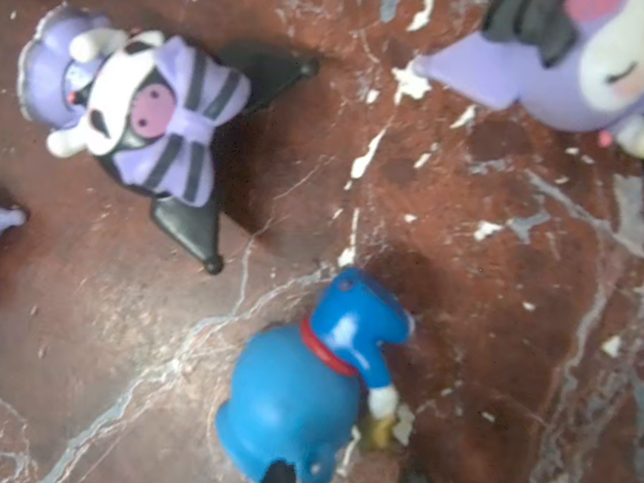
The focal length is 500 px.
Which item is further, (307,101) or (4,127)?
(4,127)

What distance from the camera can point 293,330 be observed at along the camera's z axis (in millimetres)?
115

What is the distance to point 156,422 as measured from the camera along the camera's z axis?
14.1 centimetres

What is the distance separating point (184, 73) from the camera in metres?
0.102

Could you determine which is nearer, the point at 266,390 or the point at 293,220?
the point at 266,390

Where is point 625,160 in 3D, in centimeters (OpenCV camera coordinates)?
(7.2, -1.8, 11.6)

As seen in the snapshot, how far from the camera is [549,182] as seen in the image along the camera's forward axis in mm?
119

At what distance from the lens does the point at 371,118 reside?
12.9cm

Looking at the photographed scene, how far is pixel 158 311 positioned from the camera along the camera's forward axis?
14.1 cm

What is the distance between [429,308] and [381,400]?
26 mm

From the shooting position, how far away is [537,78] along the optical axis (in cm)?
9.6

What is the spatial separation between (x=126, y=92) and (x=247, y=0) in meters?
0.048

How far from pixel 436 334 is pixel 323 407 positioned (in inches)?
1.39

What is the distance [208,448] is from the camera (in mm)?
138

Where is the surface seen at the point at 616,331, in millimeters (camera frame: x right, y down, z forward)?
(69, 19, 116)

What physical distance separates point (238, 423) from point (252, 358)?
0.012 meters

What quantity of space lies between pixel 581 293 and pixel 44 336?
145 millimetres

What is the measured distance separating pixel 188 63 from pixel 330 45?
4.5 centimetres

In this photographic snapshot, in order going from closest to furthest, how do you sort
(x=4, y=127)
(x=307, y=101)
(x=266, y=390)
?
(x=266, y=390) → (x=307, y=101) → (x=4, y=127)

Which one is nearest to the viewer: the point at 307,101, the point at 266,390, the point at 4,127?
the point at 266,390

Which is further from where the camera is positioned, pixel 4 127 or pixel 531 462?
pixel 4 127

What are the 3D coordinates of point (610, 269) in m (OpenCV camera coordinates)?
(0.068, 0.006, 0.117)

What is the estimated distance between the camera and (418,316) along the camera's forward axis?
12.6cm
